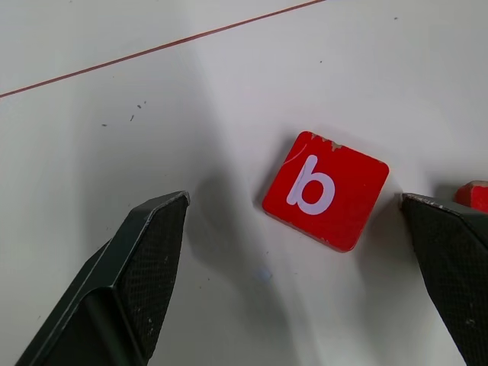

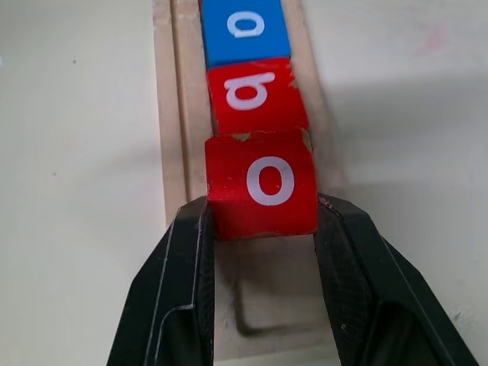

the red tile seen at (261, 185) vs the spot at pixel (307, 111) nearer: The red tile seen at (261, 185).
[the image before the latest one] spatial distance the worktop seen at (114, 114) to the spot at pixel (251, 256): 0.082 meters.
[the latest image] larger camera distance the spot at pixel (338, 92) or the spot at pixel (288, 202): The spot at pixel (338, 92).
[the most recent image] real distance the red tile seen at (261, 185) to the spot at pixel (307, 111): 0.055 meters.
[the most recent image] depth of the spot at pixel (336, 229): 0.079 meters.
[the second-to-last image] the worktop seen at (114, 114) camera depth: 0.127 meters.
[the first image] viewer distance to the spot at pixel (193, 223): 0.108 meters.
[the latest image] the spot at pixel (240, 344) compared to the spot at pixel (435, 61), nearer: The spot at pixel (240, 344).
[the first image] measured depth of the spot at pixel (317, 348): 0.093 meters.
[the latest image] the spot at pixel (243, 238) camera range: 0.093 meters.
